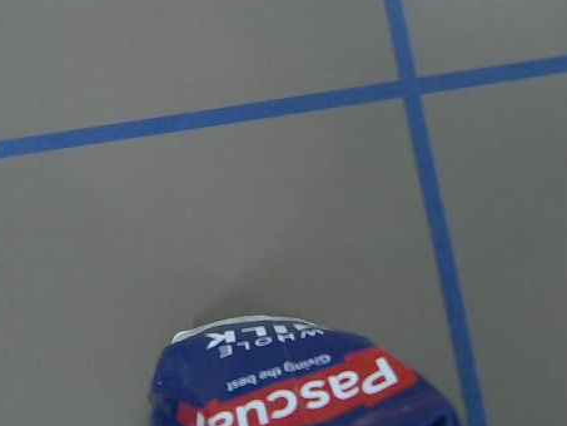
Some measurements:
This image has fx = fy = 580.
1. So how far away from us is point (123,226) in this picture?
Options: 69 cm | 31 cm
31 cm
2. What is the distance between the camera and point (314,313)?
Options: 57 cm | 31 cm
31 cm
3. Estimate the camera's range to point (80,281).
Options: 48 cm | 20 cm | 31 cm | 74 cm
31 cm
4. Say how far point (179,50) is from point (0,69).
Options: 7 cm | 5 cm | 10 cm
10 cm
